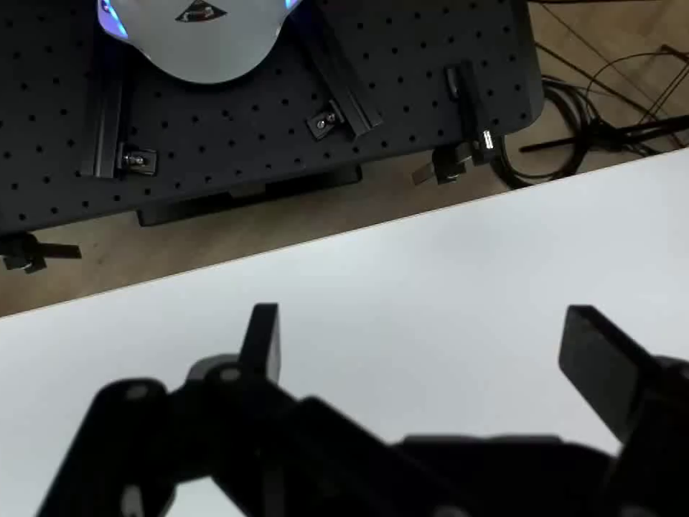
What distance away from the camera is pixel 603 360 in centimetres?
13.9

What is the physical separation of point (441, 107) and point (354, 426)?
50.5 centimetres

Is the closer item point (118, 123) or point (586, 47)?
point (118, 123)

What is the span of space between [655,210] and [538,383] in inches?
11.89

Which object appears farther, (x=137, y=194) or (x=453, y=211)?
(x=453, y=211)

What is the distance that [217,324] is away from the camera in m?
0.70

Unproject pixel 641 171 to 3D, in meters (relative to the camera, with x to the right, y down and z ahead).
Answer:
(0.426, -0.124, 0.773)

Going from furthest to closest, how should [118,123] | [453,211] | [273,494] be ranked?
[453,211]
[118,123]
[273,494]

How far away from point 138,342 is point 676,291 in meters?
0.77

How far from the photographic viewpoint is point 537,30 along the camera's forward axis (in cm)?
154.1

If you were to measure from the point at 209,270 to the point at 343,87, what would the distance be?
314 mm

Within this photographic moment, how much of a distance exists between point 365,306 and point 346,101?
1.006 feet

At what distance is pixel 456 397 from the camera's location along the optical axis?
75.2cm

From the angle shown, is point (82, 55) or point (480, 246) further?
point (480, 246)

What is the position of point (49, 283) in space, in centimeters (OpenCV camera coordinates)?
(-81.4, 6.8, 142.4)

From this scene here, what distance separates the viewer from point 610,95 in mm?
1578

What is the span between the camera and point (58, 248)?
644 millimetres

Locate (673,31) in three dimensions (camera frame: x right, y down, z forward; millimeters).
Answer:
(971, -670, 1598)

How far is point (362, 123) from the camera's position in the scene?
52.2cm

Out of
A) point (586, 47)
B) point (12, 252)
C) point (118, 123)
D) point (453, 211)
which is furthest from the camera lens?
point (586, 47)

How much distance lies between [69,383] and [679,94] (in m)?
1.76

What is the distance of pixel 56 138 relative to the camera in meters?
0.50

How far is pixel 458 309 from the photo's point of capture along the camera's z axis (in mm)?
747
